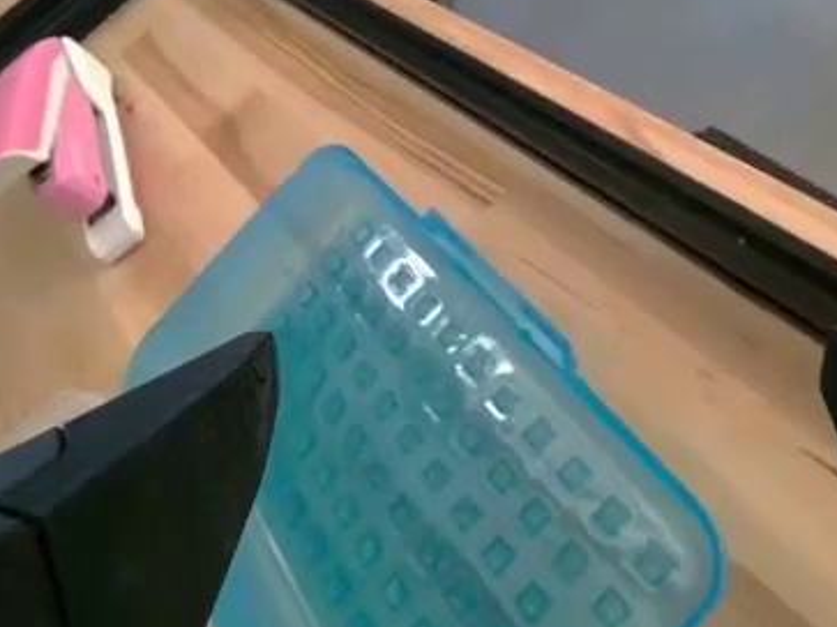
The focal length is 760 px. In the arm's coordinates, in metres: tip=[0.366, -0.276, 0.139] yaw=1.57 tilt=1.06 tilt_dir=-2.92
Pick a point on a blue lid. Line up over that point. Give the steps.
Blue lid: at (473, 517)
Spot straight below the gripper: (700, 583)
Error right in the picture: about -0.069 m
Error up in the picture: about 0.025 m
Picture right, in the arm's axes = (cos(yaw), sin(yaw)) = (cos(1.57), sin(1.57)) = (0.001, 1.000)
Picture up, in the arm's axes = (-sin(yaw), cos(yaw)) = (-1.000, 0.001)
Move = error right * picture right + error up * picture up = -0.069 * (0.001, 1.000) + 0.025 * (-1.000, 0.001) = (-0.025, -0.069) m
New position = tip + move = (0.366, -0.276) + (-0.025, -0.069) = (0.341, -0.345) m
Length of the move = sqrt((-0.025)^2 + (-0.069)^2) = 0.073 m
Lined up before moving (within 0.02 m)? 0.073 >= 0.02, so no
